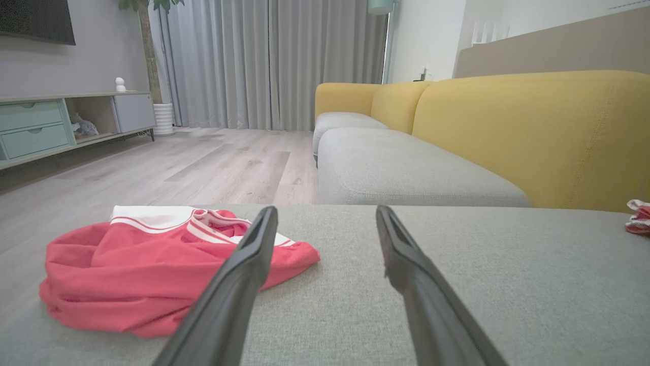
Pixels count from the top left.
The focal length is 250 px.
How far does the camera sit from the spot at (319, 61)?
10.9 ft.

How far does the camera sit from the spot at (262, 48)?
10.6 ft.

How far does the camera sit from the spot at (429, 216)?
1.4 ft.

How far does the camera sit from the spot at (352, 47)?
10.8 ft.

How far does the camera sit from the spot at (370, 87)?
9.1 ft.

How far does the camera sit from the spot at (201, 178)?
5.3 ft.

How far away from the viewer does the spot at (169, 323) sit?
0.7 ft.

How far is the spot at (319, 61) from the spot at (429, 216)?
11.3 ft.

